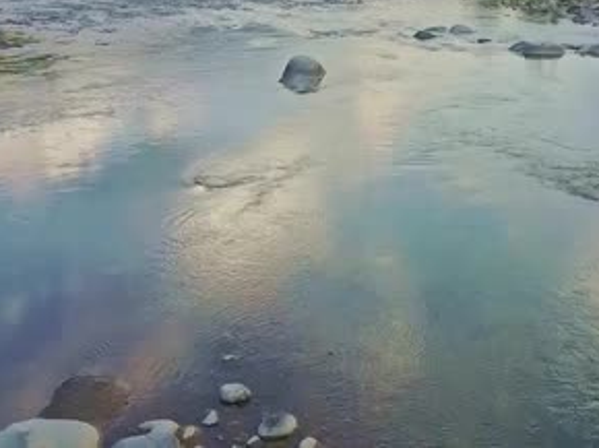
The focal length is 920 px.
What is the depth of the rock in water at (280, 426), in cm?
892.6
